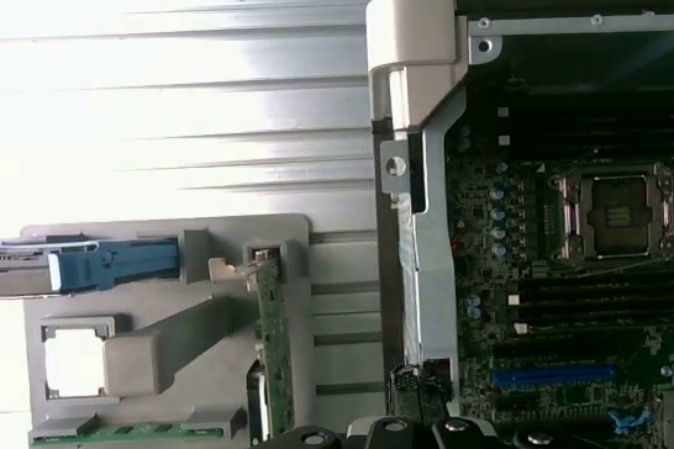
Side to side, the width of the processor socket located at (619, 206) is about 8.5 cm.
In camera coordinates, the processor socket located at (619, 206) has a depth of 36.1 cm.
